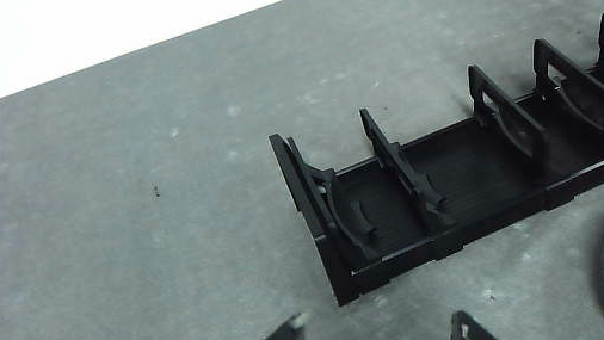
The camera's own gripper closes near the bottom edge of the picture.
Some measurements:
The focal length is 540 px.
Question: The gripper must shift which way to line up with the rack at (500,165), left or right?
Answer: Right

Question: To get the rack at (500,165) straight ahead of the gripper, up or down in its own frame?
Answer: Down

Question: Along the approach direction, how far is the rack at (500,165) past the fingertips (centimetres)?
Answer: 33.4 cm

